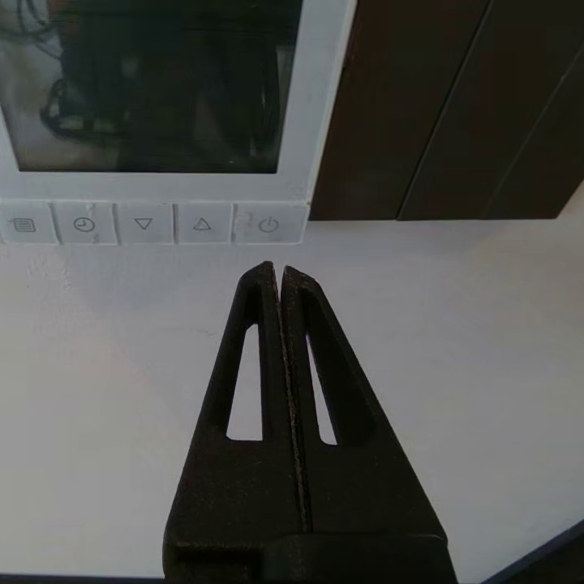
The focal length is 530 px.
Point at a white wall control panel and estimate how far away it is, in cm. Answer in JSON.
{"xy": [315, 97], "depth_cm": 11.8}
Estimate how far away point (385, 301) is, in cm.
19.8
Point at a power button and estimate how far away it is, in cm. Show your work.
Pixel: (269, 224)
Edge pixels: (234, 223), (306, 223)
Span in pixels = 306 - 234 = 72 px
Actual span ≈ 2.0 cm
Distance = focal length * actual span / span in pixels = 530 * 2.0 / 72 = 14.7 cm
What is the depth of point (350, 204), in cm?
15.1
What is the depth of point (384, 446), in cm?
8.6
